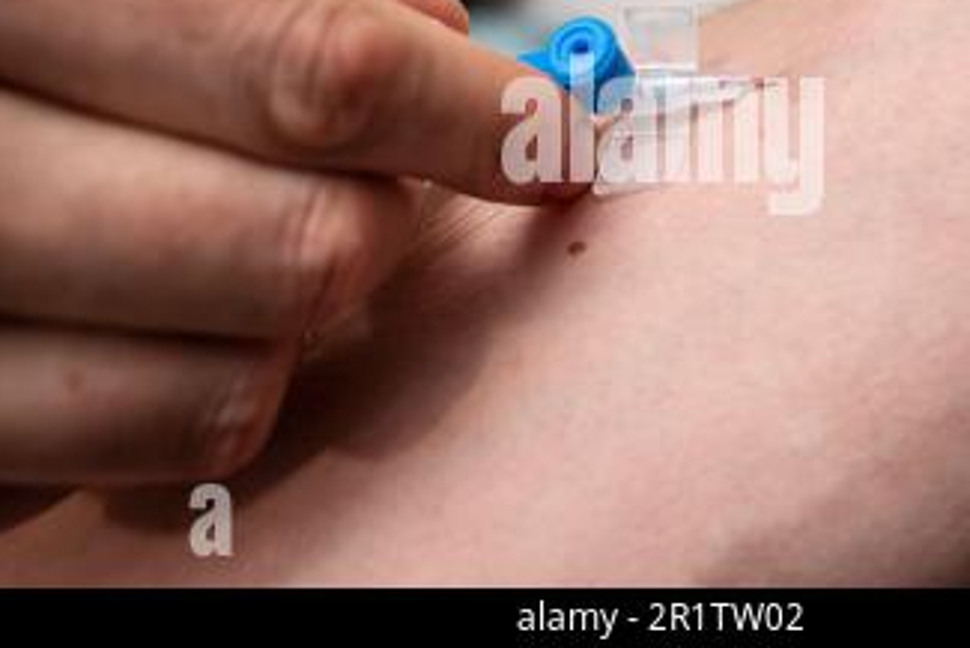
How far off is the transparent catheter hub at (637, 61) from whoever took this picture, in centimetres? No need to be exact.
26

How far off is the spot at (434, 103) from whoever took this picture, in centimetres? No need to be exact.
20

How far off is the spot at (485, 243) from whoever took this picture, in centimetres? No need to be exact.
23

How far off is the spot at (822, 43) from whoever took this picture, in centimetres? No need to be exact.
24

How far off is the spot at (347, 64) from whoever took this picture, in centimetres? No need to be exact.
19

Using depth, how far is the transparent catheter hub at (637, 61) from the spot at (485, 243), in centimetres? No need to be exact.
4

